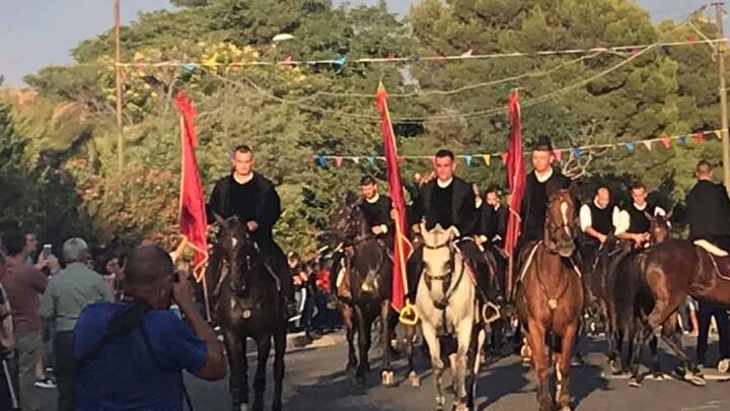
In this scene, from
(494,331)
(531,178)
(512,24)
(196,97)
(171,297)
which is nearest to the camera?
(171,297)

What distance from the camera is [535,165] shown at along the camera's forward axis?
1587 cm

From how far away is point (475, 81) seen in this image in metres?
63.3

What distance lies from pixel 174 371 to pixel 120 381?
0.26m

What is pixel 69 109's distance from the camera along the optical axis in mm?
64114

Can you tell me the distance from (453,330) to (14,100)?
47.8 meters

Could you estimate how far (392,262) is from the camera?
19484mm

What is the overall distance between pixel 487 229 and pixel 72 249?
304 inches

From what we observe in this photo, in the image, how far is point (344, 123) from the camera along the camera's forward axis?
58.8 m

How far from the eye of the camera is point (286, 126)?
52.2 m

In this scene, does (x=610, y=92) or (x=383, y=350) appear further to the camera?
(x=610, y=92)

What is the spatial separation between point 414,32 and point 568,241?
5600cm

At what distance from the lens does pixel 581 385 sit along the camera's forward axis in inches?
736

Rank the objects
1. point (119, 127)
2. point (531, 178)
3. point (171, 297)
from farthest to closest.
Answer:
point (119, 127) → point (531, 178) → point (171, 297)

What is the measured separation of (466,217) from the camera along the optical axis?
17.0m

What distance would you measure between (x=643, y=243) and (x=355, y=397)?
4871mm

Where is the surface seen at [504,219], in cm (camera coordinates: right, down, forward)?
(198, 20, 2194)

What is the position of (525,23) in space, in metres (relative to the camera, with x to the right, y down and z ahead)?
(6.78, -7.66, 65.27)

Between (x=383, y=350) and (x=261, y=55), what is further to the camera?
(x=261, y=55)

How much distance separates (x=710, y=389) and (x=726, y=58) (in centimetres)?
6446

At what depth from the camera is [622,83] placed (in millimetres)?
65521

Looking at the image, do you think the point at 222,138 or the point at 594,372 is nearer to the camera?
the point at 594,372

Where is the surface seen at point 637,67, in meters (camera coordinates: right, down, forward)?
(11.68, -5.92, 66.40)
